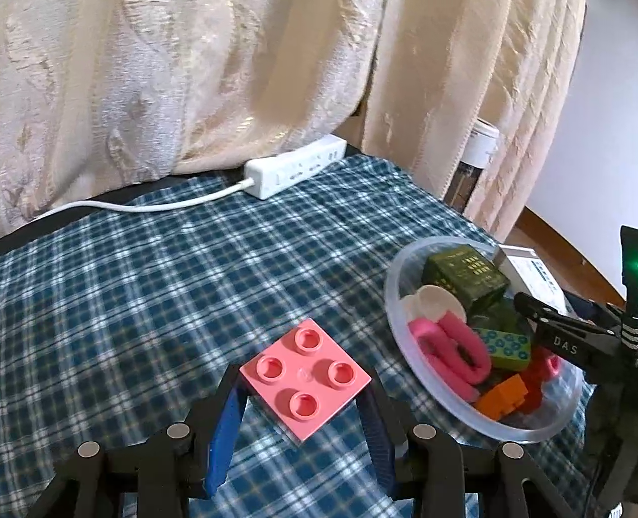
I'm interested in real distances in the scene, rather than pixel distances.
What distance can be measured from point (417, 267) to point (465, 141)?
377mm

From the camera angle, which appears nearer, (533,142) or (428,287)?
(428,287)

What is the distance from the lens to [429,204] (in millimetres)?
430

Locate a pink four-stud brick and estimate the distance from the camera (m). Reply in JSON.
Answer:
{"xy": [305, 384], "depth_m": 0.093}

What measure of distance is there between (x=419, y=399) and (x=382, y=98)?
513mm

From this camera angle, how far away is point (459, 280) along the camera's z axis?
0.840 ft

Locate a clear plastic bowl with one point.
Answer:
(404, 348)

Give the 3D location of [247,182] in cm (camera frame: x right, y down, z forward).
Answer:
(-8.2, -9.0, 34.7)

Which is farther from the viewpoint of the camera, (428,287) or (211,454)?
(428,287)

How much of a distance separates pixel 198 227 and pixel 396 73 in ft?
1.484

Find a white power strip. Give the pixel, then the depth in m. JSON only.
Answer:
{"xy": [296, 171], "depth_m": 0.394}

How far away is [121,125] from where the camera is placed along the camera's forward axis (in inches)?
9.94

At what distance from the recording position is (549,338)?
0.178m

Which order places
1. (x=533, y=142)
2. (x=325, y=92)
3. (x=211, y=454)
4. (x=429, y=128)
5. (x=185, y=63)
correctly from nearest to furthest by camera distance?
(x=211, y=454), (x=185, y=63), (x=325, y=92), (x=429, y=128), (x=533, y=142)

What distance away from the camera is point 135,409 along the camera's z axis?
16.0cm

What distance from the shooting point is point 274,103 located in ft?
1.178

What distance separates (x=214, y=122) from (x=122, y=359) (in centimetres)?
31.3

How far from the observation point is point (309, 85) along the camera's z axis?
31.9cm

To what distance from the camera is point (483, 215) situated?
3.869 ft

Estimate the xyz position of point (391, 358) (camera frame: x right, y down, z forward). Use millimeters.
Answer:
(57, 76, 227)
